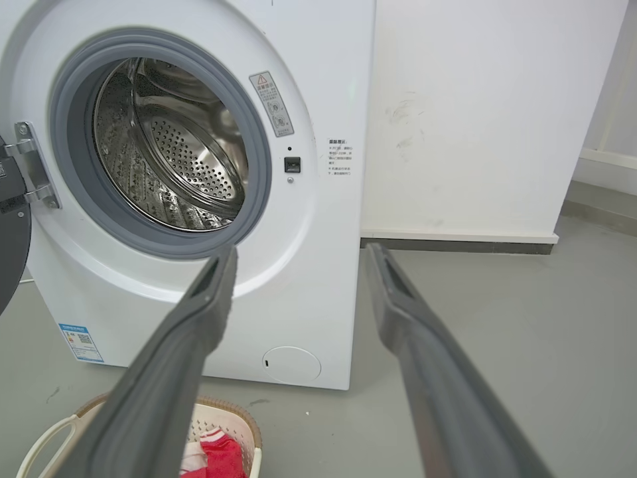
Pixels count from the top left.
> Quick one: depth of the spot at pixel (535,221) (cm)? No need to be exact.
107 centimeters.
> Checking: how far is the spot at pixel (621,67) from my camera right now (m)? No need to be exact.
1.23 meters.
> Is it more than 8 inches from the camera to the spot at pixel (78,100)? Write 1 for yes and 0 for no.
1
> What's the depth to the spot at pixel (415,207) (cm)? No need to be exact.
108 centimeters.
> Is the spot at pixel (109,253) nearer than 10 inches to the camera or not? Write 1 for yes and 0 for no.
0
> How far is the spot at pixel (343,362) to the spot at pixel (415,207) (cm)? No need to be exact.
63 centimeters.
